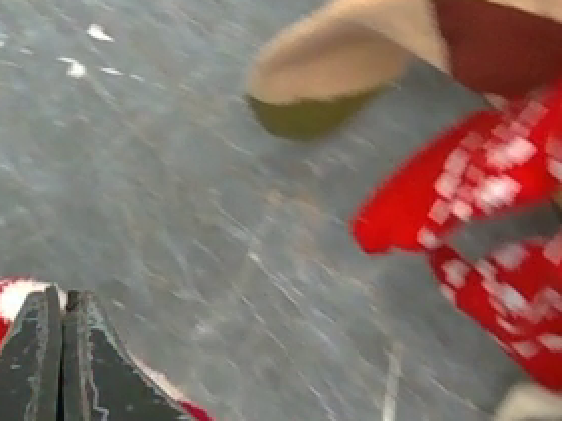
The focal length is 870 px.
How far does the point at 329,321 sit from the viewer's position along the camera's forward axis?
0.415 metres

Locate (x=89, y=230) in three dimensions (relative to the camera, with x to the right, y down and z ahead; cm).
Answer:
(-8.8, 0.9, 39.6)

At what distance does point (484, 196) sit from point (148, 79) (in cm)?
20.8

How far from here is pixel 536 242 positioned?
0.286 metres

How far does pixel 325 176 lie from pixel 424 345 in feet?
0.301

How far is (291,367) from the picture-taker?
400 mm

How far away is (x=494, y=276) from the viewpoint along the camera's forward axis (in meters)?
0.309

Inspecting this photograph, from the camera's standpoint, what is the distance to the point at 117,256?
396 millimetres

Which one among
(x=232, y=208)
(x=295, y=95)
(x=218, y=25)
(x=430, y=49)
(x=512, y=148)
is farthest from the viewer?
(x=218, y=25)

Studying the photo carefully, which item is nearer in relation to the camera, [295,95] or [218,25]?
[295,95]

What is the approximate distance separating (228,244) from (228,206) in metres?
0.020

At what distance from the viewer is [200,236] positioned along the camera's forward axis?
412 mm

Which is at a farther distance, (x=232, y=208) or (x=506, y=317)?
(x=232, y=208)

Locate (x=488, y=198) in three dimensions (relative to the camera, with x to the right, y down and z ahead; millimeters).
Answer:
(59, -4, 282)

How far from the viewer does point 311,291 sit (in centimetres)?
41.8

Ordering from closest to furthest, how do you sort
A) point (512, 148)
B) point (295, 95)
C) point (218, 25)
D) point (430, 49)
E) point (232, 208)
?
1. point (512, 148)
2. point (430, 49)
3. point (295, 95)
4. point (232, 208)
5. point (218, 25)

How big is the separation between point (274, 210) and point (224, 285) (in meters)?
0.047

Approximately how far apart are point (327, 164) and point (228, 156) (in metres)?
0.050

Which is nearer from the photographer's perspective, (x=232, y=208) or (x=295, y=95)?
(x=295, y=95)

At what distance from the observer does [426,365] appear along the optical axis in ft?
1.379

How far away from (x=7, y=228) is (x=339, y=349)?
16.1 cm

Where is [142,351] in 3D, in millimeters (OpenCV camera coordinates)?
(-62, 62, 382)

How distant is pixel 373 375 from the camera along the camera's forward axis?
1.348 ft
